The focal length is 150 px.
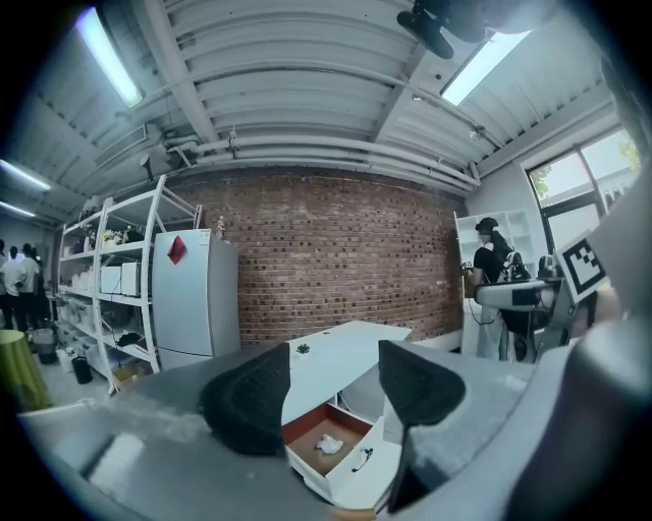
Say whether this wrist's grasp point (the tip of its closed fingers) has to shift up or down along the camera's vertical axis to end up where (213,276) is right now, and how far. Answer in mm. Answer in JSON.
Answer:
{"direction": "down", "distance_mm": 43}

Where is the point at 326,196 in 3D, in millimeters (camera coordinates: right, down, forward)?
(-23, -696, 1567)

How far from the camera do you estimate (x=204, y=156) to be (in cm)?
117.9

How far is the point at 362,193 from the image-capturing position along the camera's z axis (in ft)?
5.377

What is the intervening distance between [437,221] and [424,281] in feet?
2.824

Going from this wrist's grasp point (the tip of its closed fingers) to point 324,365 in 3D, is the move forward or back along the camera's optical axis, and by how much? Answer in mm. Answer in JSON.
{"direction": "forward", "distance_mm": 546}

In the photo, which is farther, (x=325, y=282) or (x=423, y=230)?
(x=423, y=230)

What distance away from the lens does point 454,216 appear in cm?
142.7

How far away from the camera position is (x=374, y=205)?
164.7cm

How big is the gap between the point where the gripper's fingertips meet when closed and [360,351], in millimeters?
839

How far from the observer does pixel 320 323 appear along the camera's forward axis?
1.423 m

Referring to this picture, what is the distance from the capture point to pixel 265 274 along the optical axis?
4.564 feet

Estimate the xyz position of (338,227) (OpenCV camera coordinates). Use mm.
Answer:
(104, -354, 1550)

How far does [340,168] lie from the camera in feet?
5.343

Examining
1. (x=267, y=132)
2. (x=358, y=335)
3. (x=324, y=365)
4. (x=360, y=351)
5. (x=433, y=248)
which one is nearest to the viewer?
(x=324, y=365)

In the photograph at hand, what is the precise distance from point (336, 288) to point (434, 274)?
125.7 cm

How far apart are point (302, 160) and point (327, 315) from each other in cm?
161.2

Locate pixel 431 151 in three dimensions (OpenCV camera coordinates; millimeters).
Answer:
(1363, -1474, 1546)

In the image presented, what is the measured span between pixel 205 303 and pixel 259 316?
633 millimetres

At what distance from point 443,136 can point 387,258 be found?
1.690 meters

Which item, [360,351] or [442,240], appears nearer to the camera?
[360,351]

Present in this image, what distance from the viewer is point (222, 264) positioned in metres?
1.004

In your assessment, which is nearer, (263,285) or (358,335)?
(358,335)

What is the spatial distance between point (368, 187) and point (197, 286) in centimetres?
185.9

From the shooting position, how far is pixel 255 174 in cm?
147.6

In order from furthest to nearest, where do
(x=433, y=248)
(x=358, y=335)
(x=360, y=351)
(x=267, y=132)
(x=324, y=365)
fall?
(x=433, y=248)
(x=267, y=132)
(x=358, y=335)
(x=360, y=351)
(x=324, y=365)

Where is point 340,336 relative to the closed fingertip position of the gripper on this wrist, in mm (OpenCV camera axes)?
(81, 495, 948)
